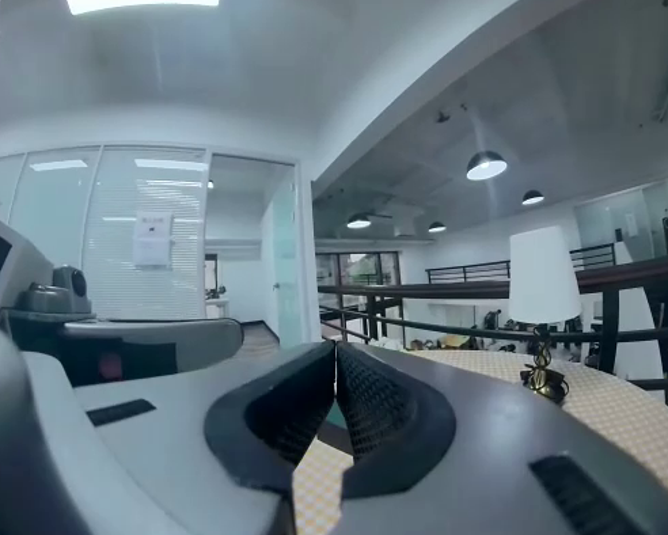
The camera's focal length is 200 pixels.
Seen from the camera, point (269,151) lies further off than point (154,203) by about 49cm.
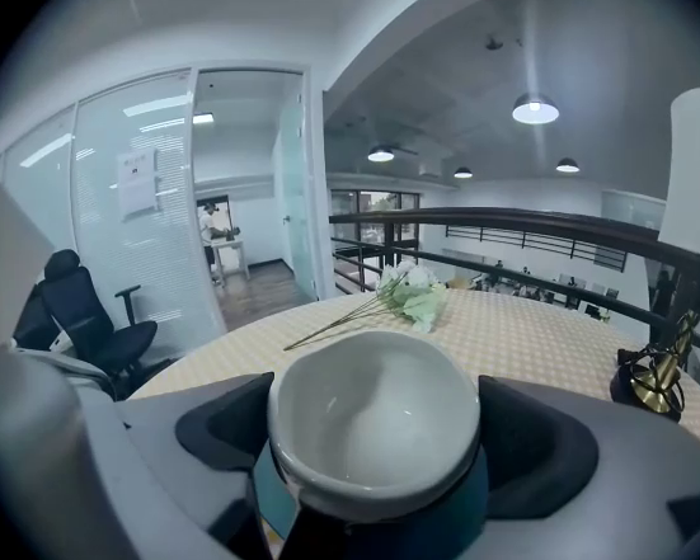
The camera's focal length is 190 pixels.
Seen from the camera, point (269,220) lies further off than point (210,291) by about 274cm.
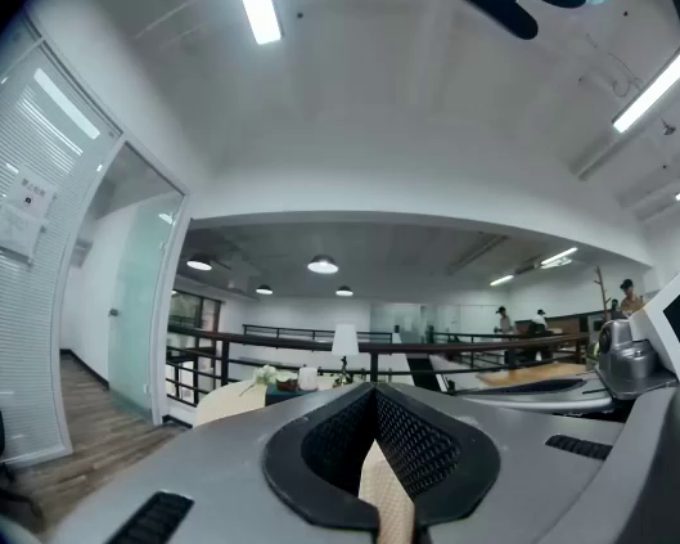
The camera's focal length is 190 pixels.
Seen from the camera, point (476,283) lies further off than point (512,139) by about 397cm.
